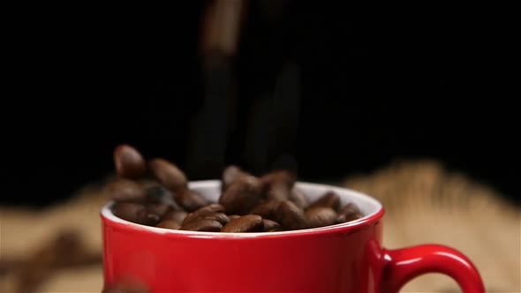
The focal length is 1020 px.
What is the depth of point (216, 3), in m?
0.313
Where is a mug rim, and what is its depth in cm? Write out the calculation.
Position in the image: (248, 236)
Endpoints: (105, 220), (383, 212)
Span in pixels = √((383 - 105)² + (220 - 212)²) = 278 px
True span ≈ 6.8 cm
Distance from the camera = focal length · true span / span in pixels = 1020 · 6.8 / 278 = 24.9 cm
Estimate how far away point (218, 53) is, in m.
0.343
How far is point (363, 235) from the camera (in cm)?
24.8
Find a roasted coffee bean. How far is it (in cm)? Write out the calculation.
Position in the image: (135, 214)
Endpoints: (114, 206), (158, 221)
Span in pixels = √((158 - 114)² + (221 - 206)²) = 46 px
True span ≈ 1.2 cm
Distance from the camera = focal length · true span / span in pixels = 1020 · 1.2 / 46 = 26.6 cm
